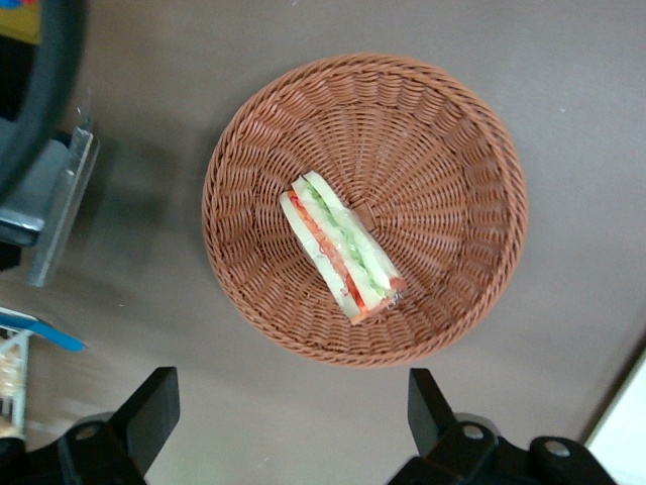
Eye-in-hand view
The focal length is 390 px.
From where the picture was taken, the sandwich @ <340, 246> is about 32 centimetres away.
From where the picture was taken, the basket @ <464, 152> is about 36 centimetres away.
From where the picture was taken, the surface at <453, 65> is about 36 centimetres away.
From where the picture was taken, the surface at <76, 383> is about 51 centimetres away.
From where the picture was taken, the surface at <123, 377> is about 50 centimetres away.
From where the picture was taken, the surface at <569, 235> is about 40 centimetres away.
